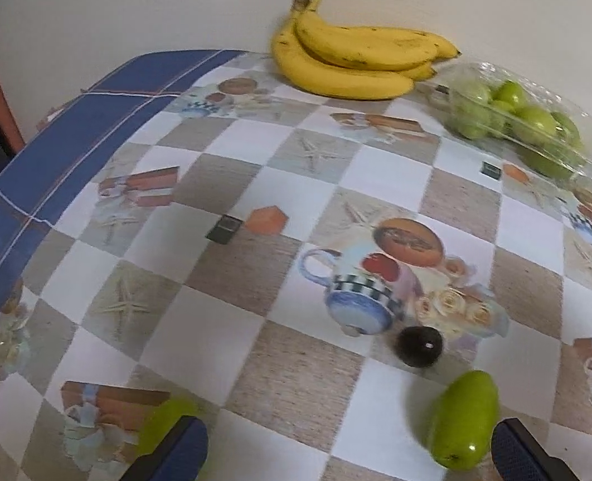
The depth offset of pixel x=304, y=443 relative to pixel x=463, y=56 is -7.8 inches.
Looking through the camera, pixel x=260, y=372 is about 7.5 inches away.
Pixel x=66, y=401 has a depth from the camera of 7.2 inches.
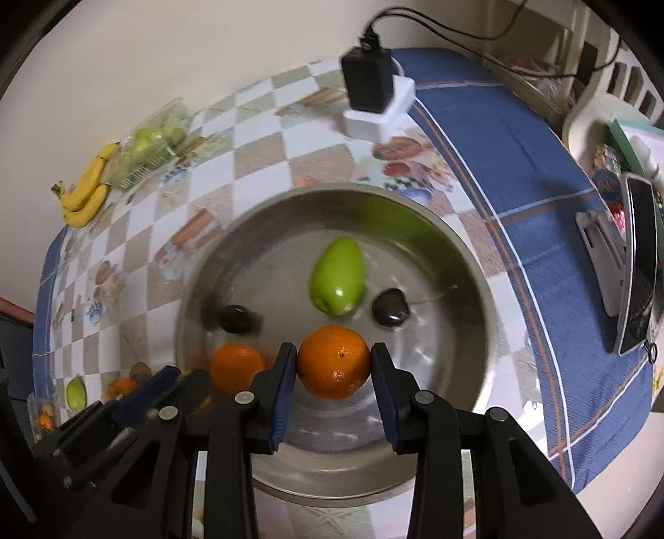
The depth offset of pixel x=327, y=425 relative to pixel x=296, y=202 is -1.1 inches.
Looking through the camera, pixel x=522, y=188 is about 7.4 inches away.
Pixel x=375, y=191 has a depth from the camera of 7.2 inches.
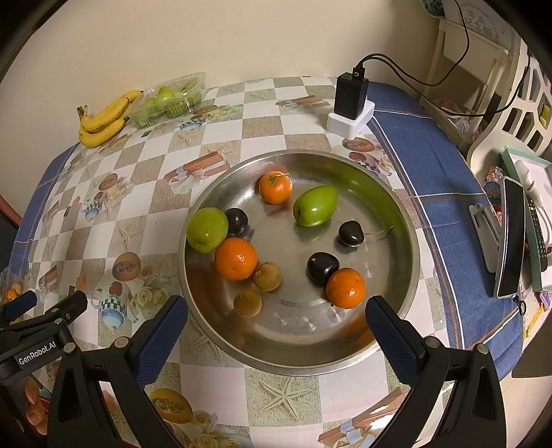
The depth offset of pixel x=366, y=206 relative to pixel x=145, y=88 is -6.0 inches.
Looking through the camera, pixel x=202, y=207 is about 8.5 inches away.
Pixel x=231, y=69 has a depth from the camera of 15.3 inches.
